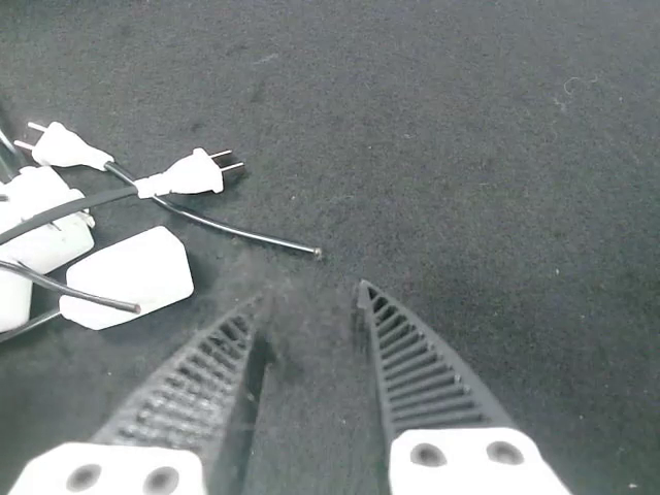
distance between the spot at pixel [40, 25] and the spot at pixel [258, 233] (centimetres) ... 24
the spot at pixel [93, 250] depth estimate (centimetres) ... 23
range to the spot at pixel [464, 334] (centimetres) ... 19
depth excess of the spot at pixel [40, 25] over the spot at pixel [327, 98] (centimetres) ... 6
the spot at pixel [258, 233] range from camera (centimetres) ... 22
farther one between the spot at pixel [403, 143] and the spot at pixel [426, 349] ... spot at pixel [403, 143]
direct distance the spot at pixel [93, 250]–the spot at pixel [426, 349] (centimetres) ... 18
